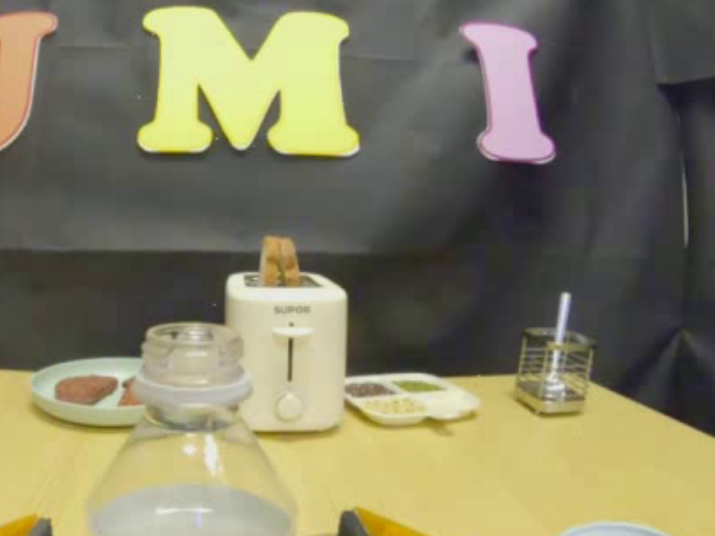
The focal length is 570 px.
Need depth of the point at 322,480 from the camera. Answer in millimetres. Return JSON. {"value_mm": 443}
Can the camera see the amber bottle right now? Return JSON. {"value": false}
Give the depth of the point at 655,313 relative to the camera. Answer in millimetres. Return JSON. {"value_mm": 1016}
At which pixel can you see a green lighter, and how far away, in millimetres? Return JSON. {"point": null, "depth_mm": null}
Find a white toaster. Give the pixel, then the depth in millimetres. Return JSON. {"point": [291, 347], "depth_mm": 539}
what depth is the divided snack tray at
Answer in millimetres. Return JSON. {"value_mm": 670}
